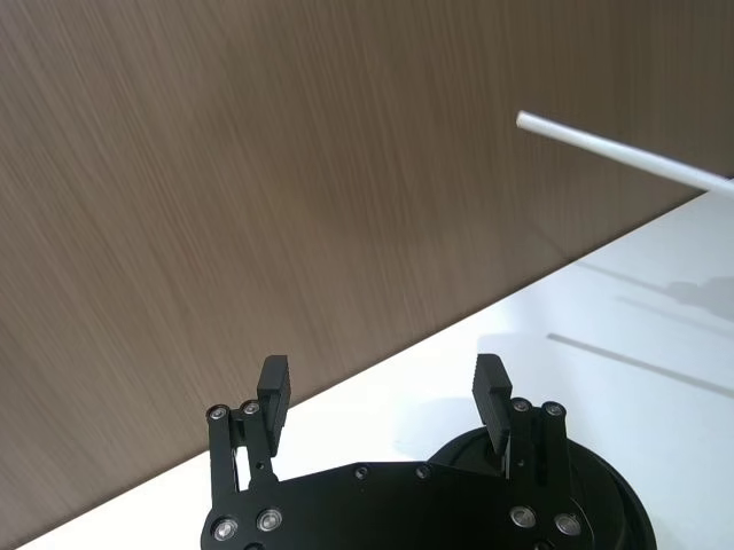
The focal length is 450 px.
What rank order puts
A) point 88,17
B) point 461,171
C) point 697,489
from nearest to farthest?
point 697,489
point 88,17
point 461,171

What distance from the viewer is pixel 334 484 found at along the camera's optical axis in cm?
13.2

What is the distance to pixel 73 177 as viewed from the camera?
295 mm

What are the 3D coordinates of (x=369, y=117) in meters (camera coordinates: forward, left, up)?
(0.367, -0.003, 0.130)

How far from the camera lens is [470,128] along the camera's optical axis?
16.12 inches

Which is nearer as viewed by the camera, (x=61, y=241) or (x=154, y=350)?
(x=61, y=241)

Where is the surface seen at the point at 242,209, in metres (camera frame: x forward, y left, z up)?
(0.347, 0.095, 0.052)

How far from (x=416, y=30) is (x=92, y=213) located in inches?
11.05

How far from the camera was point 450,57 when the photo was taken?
0.379m

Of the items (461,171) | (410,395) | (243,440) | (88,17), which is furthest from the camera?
(461,171)

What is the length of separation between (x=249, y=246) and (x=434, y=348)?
20.3cm

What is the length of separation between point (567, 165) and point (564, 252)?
10.0 centimetres

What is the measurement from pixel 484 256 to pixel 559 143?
0.137 m

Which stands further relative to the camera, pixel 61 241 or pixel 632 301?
pixel 632 301

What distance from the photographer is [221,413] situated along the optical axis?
158 mm

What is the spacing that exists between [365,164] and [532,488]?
11.71 inches

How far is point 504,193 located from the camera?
0.449m

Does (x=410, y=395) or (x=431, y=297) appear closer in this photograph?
(x=410, y=395)

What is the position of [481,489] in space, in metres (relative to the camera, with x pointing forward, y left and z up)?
(0.131, -0.034, -0.062)

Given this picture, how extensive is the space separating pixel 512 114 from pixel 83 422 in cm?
45.1

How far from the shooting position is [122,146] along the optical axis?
0.989 ft

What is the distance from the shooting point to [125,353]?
13.54 inches

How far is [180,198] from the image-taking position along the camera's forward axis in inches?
12.86
